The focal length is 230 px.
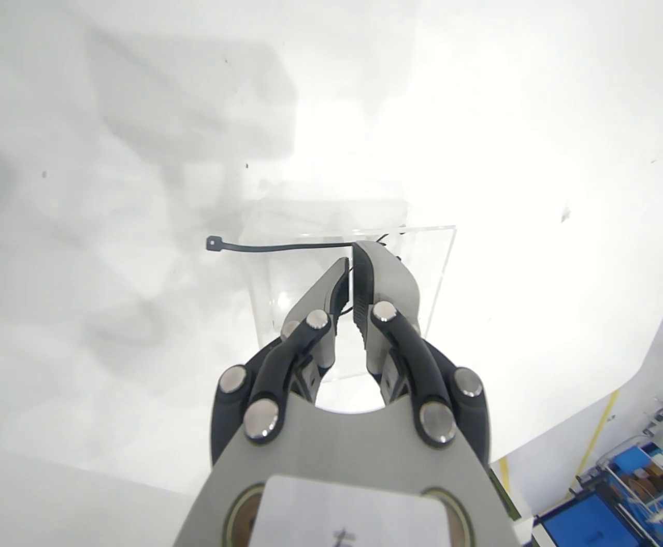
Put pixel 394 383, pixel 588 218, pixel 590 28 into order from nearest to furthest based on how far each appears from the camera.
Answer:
1. pixel 394 383
2. pixel 590 28
3. pixel 588 218

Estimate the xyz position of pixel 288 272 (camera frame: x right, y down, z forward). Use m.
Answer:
(-0.038, 0.010, 0.141)

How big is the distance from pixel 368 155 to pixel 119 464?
0.29 meters

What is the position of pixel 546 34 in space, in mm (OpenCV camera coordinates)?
(99, -113, 118)

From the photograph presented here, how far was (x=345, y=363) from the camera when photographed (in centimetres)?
19.5

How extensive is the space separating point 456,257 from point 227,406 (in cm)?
16.1

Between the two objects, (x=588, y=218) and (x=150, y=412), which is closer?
(x=150, y=412)

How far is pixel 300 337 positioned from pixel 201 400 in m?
0.16

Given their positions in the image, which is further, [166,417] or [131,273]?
[166,417]

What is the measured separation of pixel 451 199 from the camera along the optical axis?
148mm

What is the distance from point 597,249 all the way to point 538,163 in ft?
0.43

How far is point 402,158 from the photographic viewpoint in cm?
12.7

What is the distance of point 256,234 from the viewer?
12.6 centimetres

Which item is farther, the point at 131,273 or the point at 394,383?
the point at 131,273

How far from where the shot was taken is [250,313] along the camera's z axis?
14.7 cm

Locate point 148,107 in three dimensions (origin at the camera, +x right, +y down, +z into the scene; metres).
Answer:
(-0.081, -0.059, 0.092)

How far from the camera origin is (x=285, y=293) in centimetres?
14.8

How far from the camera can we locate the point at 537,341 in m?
0.26

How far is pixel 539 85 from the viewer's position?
129 mm

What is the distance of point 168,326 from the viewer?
0.14 meters

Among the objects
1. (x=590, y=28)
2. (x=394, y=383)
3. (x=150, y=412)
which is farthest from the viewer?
(x=150, y=412)

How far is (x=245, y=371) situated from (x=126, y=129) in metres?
0.11

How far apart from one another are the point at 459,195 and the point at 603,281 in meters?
0.23
